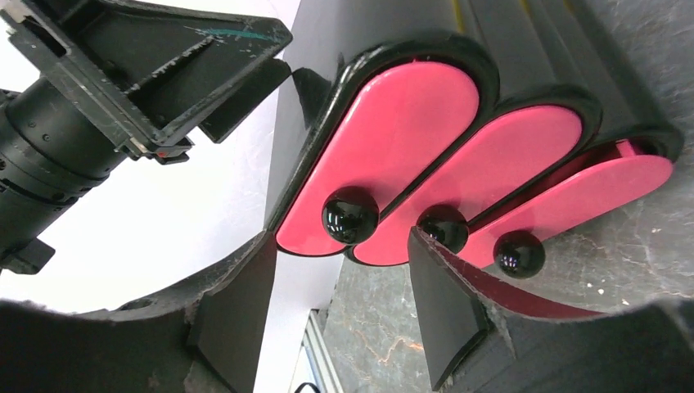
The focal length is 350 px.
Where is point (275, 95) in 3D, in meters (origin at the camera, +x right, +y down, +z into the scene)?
(-0.114, -0.167, 0.576)

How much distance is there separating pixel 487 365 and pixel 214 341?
58 millimetres

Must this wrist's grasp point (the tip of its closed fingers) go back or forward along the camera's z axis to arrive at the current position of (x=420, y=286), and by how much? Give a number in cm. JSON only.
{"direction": "back", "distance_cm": 2.2}

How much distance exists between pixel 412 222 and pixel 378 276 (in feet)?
0.851

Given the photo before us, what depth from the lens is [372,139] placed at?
155 millimetres

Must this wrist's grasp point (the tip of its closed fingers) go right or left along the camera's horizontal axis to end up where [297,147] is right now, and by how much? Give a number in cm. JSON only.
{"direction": "left", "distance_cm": 2.3}

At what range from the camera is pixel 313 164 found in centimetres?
17.5

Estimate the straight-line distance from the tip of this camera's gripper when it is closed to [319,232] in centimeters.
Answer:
8.6

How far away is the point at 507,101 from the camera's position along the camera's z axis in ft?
0.468

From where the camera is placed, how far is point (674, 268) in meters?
0.177

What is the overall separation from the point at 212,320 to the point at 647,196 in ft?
0.757

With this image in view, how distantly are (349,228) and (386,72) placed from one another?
80mm

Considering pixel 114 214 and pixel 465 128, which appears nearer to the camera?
pixel 465 128

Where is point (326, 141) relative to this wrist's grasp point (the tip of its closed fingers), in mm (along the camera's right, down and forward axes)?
(-7, -42, 11)

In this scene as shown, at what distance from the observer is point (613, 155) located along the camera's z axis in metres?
0.163

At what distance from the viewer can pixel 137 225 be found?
565 mm

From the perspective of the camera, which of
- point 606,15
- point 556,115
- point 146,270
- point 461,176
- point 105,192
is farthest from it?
point 146,270

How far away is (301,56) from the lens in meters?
0.226

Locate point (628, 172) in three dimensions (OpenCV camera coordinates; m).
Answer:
(0.136, -0.012, 0.168)

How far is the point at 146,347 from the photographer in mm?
53

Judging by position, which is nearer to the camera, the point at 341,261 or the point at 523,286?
the point at 523,286

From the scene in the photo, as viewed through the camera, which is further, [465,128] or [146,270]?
[146,270]

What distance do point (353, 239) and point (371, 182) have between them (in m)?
0.030

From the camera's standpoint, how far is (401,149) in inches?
6.33

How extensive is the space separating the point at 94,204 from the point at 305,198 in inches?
19.58

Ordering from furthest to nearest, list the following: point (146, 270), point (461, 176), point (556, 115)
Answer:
point (146, 270) → point (461, 176) → point (556, 115)

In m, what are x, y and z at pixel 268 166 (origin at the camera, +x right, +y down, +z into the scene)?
(-0.131, -0.053, 0.603)
